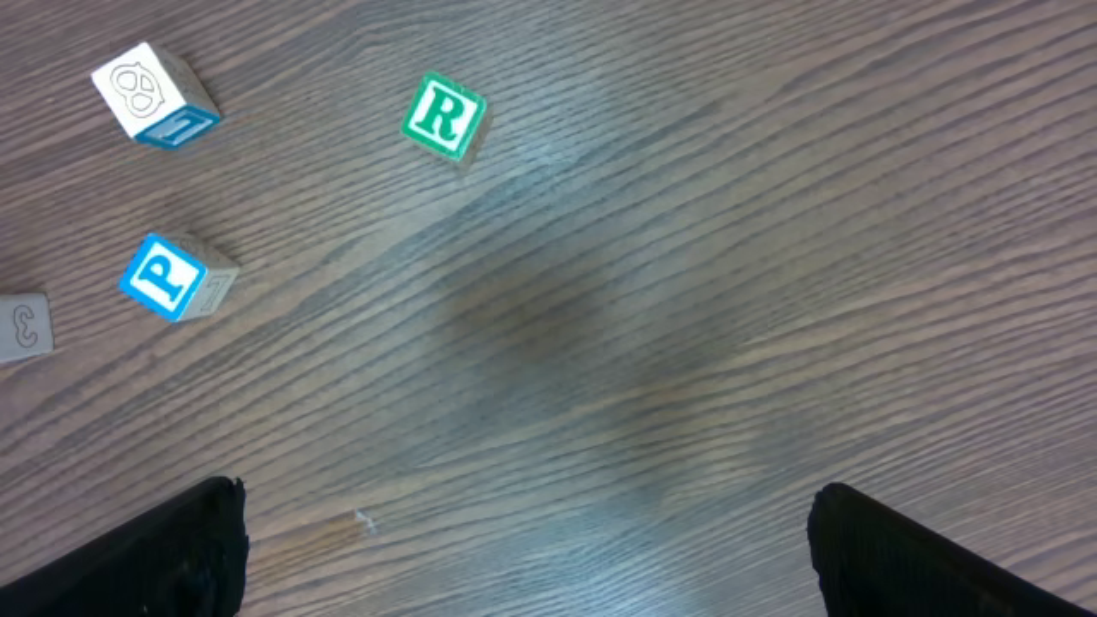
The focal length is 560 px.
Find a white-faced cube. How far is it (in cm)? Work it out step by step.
Position in the image: (146, 83)
Edges: (118, 121), (192, 74)
Size in the image = sqrt((192 - 118)^2 + (121 - 74)^2) = 88 px
Actual size: about 3.7 cm
Depth = focal length * actual size / size in the image = 560 * 3.7 / 88 = 23.5 cm
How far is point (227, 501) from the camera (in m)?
0.083
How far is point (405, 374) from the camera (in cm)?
28.2
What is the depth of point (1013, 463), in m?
0.293
